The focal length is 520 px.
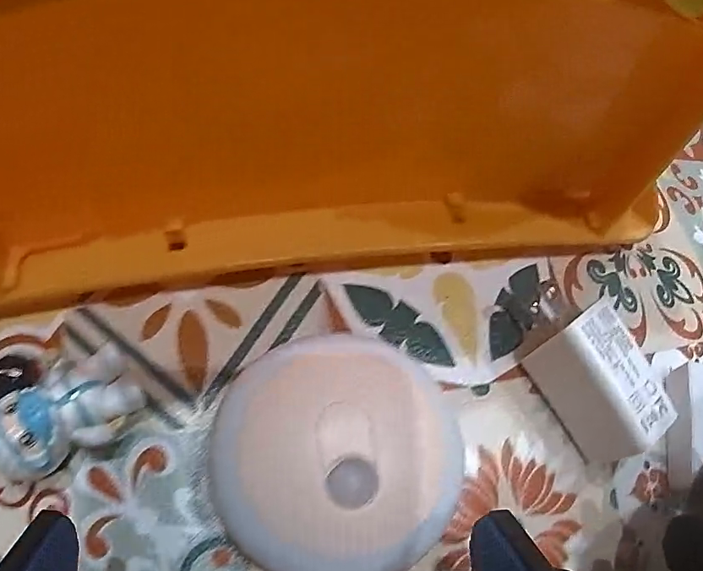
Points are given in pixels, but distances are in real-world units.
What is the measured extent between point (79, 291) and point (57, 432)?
0.048 meters

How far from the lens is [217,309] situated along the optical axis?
0.169 meters

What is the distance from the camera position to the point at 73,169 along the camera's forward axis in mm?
122

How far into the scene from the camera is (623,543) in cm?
15.1

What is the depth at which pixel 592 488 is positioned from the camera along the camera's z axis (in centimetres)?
15.9

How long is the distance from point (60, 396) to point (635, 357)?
17.2cm

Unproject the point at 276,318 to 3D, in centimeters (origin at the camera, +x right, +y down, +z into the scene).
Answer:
(-2.5, 1.1, 17.0)

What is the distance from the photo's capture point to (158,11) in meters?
0.080

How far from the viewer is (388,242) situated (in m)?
0.171

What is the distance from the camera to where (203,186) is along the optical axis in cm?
14.6

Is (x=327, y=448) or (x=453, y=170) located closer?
(x=327, y=448)

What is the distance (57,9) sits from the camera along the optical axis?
0.231ft

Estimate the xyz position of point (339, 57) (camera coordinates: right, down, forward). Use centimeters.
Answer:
(-0.1, -5.0, 10.7)

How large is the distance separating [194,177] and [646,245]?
0.635ft

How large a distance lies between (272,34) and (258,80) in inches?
0.63

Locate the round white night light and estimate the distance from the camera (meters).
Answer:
[335, 467], 0.120 meters

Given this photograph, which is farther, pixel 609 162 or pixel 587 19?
pixel 609 162

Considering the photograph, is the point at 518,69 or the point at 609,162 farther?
the point at 609,162
